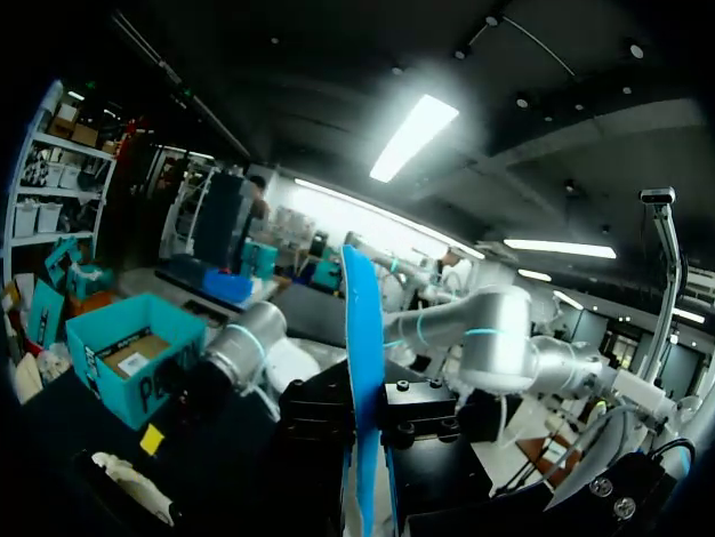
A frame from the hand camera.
[request] Estimate depth: the point at x=555, y=205. I need it in meters.
[reply] 2.45 m
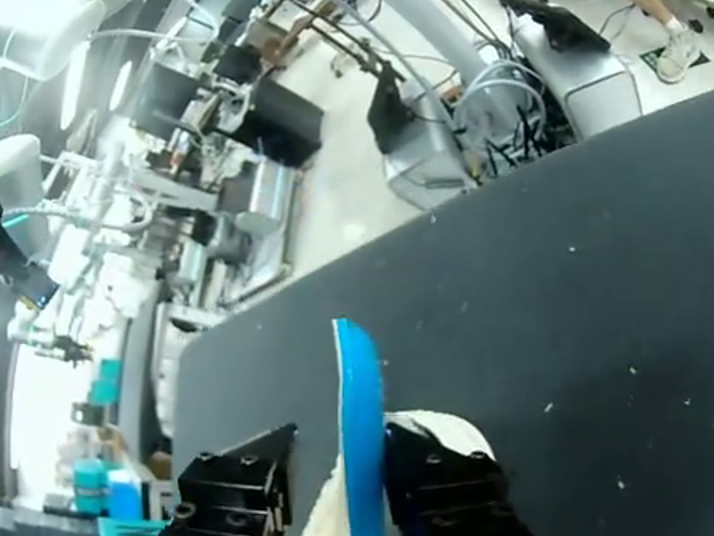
[request] Estimate depth: the point at x=108, y=338. I need it in meters.
[reply] 3.55 m
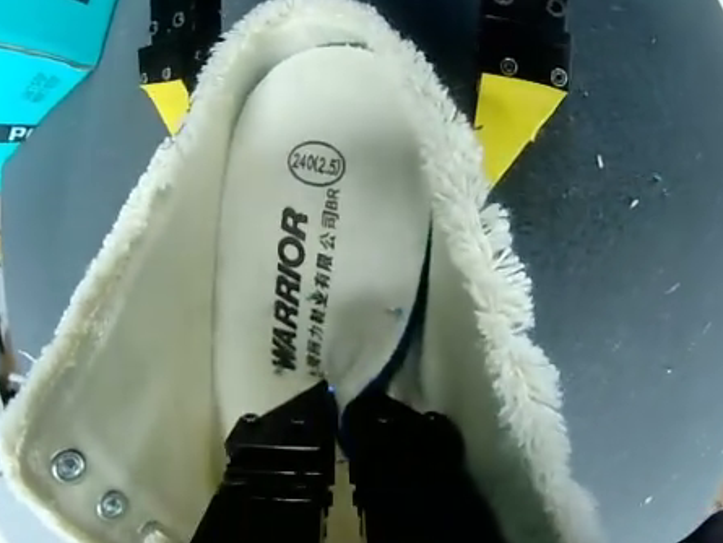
[request] Estimate depth: the point at x=174, y=75. I need it in meters.
[reply] 0.08 m
